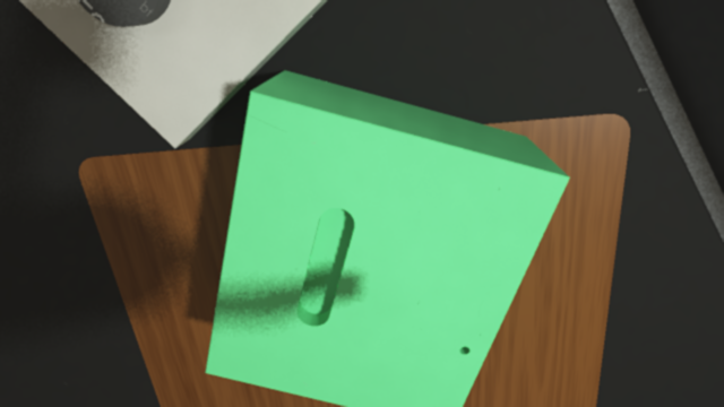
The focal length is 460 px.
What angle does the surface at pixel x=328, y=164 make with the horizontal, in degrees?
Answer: 0°
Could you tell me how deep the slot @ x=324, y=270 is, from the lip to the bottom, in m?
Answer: 0.01m
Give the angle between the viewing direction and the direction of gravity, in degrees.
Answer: 23°
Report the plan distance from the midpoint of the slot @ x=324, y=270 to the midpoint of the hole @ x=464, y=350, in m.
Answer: 0.08m
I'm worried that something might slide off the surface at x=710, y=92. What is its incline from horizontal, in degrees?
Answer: 90°
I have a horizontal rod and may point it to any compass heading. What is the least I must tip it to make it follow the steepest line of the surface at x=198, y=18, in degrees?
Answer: 0°
